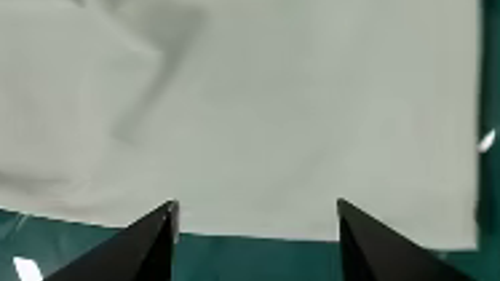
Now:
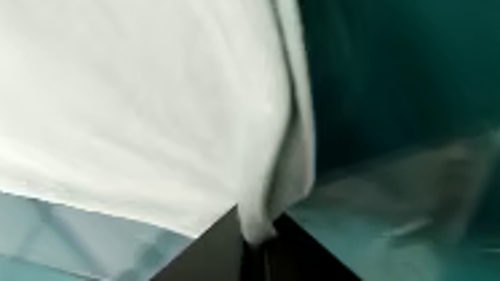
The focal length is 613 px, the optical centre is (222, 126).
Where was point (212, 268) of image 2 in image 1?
on the gripper
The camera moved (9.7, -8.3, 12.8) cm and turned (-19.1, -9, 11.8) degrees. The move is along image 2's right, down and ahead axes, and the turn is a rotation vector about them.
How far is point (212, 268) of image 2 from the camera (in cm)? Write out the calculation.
Same point in image 1: it moves with the camera, so can't triangulate
Depth by eye ≈ 11.3 cm
